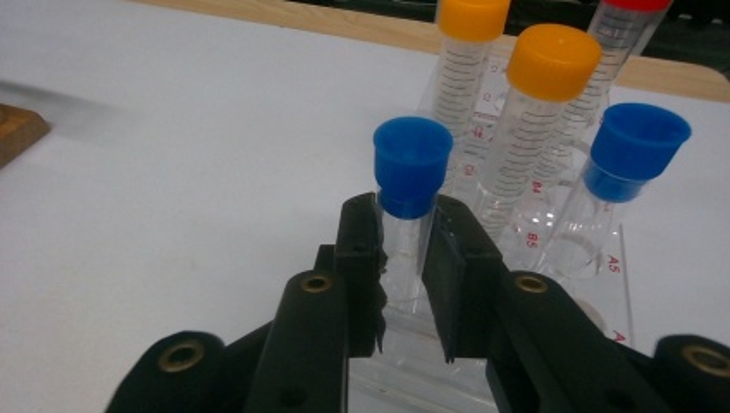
### Depth estimate for the spot at (400, 283), please. In centimeters, please. A rough figure will do.
The camera is 9 cm from the spot at (400, 283).

### Please report the distance between the lens and the spot at (589, 389). In centimeters, please. A rough figure will do.
The camera is 5 cm from the spot at (589, 389).

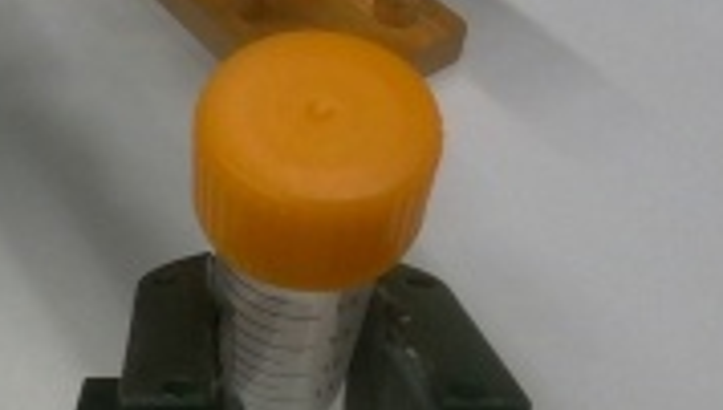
### Depth estimate for the orange cap at (318, 156), please. In centimeters, please. A rough figure will do.
The camera is 6 cm from the orange cap at (318, 156).

### Please report the distance between the lens and the spot at (456, 375). In centimeters, please. A rough figure will do.
The camera is 8 cm from the spot at (456, 375).

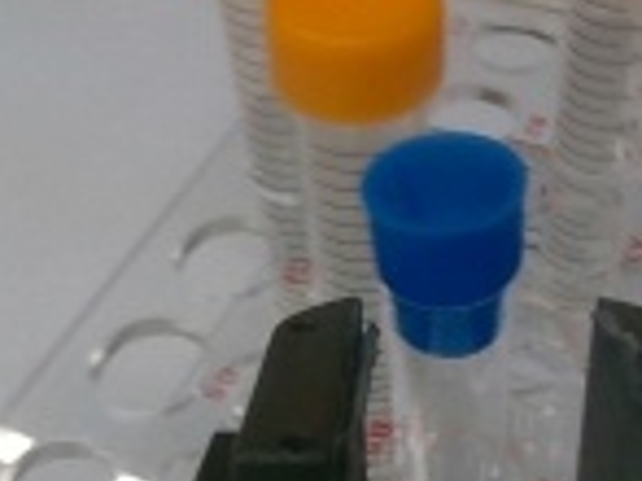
### Depth estimate for the spot at (430, 146), please. In centimeters, please. A rough figure will do.
The camera is 8 cm from the spot at (430, 146).

### Please report the distance between the lens and the spot at (434, 421). In centimeters, please. A rough figure will do.
The camera is 9 cm from the spot at (434, 421).

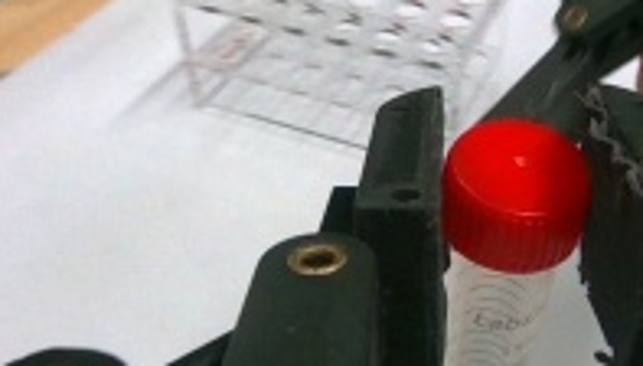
### Depth estimate for the spot at (425, 223), please. In centimeters, please. A rough figure will do.
The camera is 8 cm from the spot at (425, 223).

### Please report the distance between the lens and the red cap at (514, 191). In centimeters, please. A rough figure will do.
The camera is 9 cm from the red cap at (514, 191).

